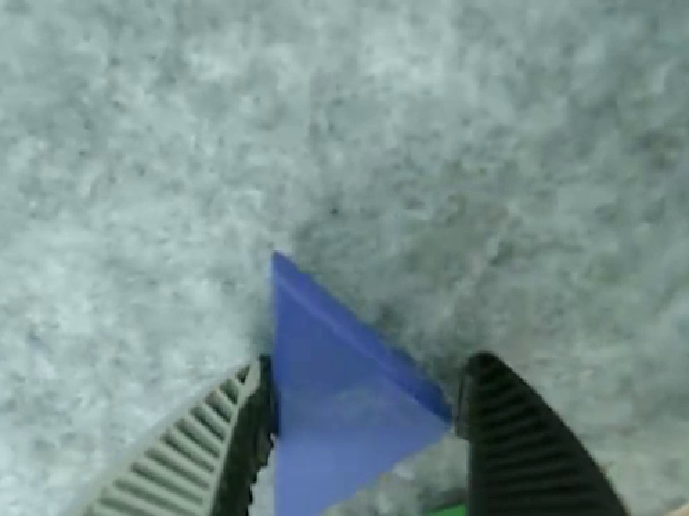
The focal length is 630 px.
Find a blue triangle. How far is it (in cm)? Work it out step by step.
Position in the image: (331, 379)
Edge pixels: (273, 393), (440, 391)
Apparent size = sqrt((440 - 273)^2 + (393 - 391)^2) = 167 px
Real size ≈ 3.4 cm
Distance from the camera = focal length * real size / apparent size = 630 * 3.4 / 167 = 12.8 cm
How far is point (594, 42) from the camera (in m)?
0.100
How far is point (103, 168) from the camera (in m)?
0.113
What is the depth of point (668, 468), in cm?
14.2
